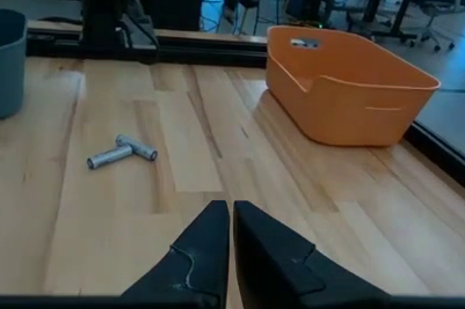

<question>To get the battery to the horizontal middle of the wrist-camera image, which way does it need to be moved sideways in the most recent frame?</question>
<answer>right</answer>
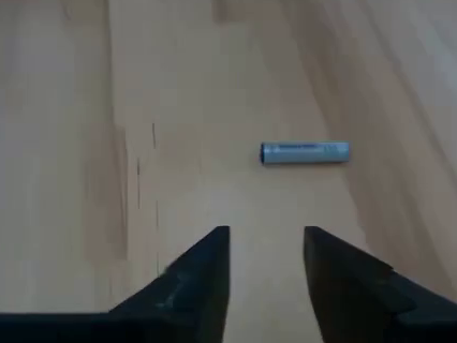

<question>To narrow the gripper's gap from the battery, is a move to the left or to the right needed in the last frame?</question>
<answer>right</answer>
